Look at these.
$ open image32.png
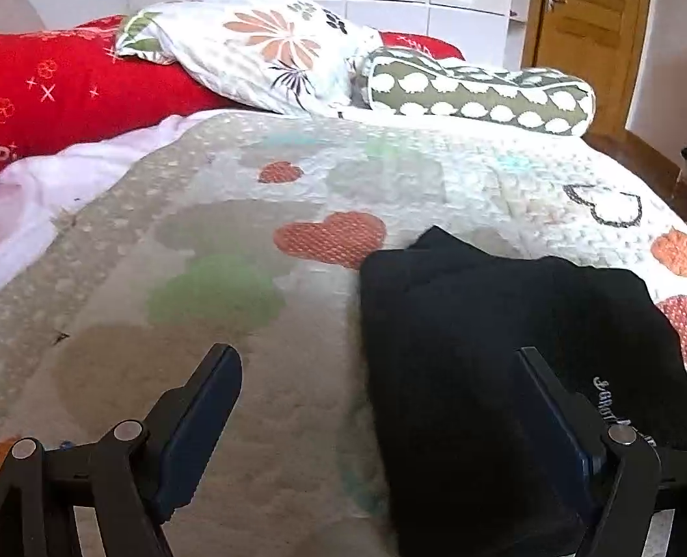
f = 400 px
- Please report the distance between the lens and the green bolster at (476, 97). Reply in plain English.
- Somewhere near 0.566 m.
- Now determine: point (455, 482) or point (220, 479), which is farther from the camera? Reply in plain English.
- Point (220, 479).
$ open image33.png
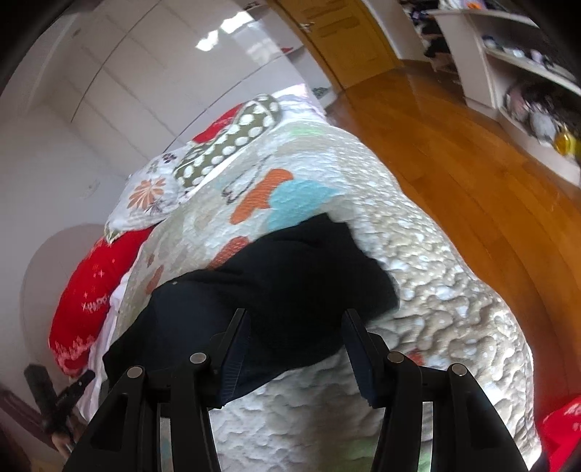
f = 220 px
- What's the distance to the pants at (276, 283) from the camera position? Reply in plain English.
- The depth is 0.184 m.
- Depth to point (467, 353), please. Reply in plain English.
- It's roughly 0.099 m from the lens.
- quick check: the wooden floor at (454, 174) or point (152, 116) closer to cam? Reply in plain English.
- The wooden floor at (454, 174) is the nearer one.
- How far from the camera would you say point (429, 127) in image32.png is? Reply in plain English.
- About 0.561 m from the camera.
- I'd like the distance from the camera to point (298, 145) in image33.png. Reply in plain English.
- The camera is 0.384 m from point (298, 145) in image33.png.
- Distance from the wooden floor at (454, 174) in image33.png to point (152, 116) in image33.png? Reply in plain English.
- It's about 2.393 m.
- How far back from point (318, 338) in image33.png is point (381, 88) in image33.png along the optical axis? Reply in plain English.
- It's 1.413 m farther away.
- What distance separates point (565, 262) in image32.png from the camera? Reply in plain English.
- Close to 0.227 m.
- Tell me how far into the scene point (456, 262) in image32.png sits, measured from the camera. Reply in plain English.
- 0.242 m from the camera.
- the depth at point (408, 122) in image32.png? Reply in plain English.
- Its depth is about 0.573 m.
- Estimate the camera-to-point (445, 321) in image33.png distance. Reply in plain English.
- 0.128 m, roughly.
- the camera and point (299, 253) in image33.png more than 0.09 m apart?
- Yep.
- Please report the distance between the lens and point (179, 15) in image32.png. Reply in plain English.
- Roughly 0.494 m from the viewpoint.
